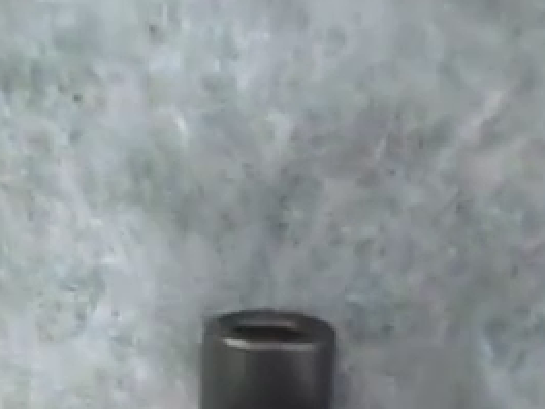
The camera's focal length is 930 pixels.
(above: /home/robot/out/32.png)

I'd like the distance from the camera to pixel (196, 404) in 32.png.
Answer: 13.2 cm.
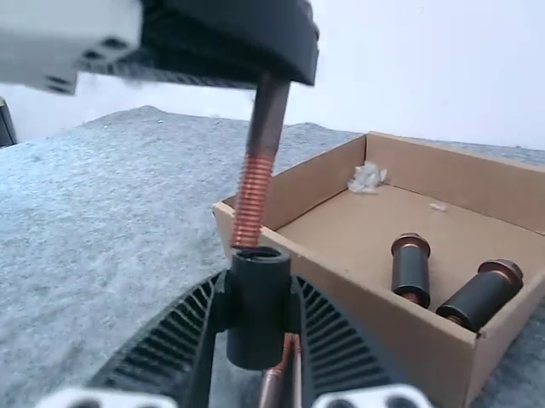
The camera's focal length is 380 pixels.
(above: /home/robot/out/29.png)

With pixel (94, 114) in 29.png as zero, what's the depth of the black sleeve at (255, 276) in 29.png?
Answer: -67.9 cm.
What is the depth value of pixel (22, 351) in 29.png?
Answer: 19.4 cm.
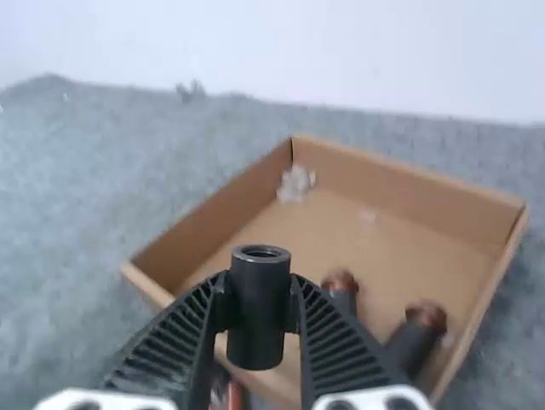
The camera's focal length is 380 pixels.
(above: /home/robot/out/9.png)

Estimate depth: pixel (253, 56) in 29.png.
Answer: 9.3 cm.
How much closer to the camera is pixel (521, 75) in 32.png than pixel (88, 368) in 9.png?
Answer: 7.9 cm.
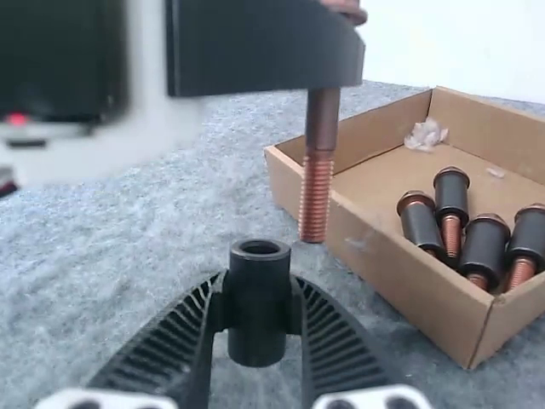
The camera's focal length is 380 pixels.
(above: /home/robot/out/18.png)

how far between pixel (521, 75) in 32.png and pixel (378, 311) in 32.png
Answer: 3.7 cm.
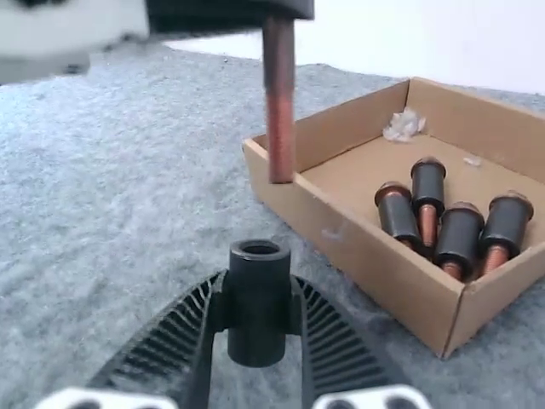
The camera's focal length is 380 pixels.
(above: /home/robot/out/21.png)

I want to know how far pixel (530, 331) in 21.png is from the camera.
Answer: 16.1 cm.
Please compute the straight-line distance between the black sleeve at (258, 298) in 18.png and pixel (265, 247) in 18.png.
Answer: 1.8 cm.
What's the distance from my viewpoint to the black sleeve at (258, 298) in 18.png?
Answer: 11.2 cm.
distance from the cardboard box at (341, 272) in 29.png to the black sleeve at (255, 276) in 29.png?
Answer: 6.1 cm.
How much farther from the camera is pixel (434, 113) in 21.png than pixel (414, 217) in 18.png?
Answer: 7.1 cm.
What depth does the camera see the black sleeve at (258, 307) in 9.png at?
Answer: 11.0 cm.
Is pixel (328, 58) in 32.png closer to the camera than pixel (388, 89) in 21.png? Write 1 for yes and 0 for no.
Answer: 1
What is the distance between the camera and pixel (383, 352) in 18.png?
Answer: 8.7 cm.
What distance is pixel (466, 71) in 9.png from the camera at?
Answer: 32.8 cm.
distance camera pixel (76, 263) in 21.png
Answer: 21.9 cm.
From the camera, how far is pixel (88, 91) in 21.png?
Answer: 47.9 cm.
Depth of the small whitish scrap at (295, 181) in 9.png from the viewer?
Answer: 28.4 cm.
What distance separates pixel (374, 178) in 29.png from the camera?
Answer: 30.5 cm.
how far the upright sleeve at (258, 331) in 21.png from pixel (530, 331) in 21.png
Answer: 12.1 cm.
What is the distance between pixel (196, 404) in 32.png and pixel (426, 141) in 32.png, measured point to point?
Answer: 4.9 cm.
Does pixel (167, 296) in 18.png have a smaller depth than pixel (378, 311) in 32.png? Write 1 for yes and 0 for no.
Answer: 0
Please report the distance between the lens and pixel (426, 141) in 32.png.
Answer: 12.7 cm.
